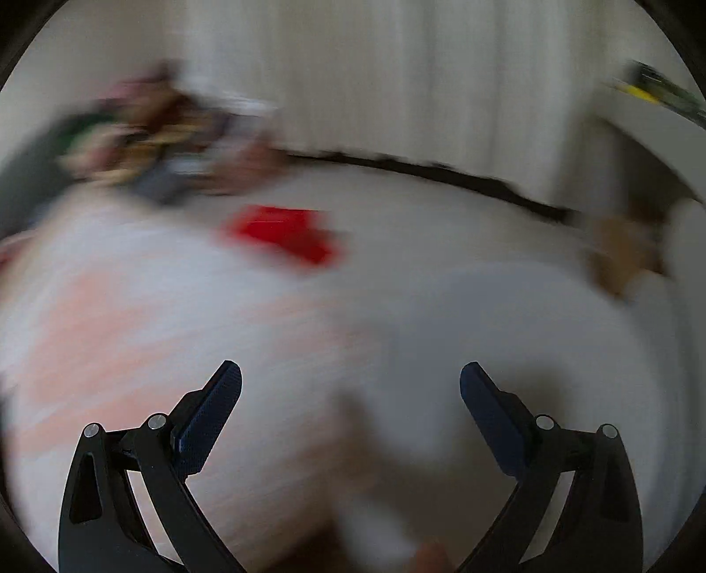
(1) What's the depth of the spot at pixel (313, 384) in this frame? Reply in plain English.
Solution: About 163 millimeters from the camera.
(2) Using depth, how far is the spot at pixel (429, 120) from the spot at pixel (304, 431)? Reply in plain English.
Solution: My estimate is 374 millimeters.
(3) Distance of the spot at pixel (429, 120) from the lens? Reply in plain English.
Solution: Around 303 millimeters.
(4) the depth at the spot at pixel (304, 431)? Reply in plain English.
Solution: Somewhere near 142 millimeters.
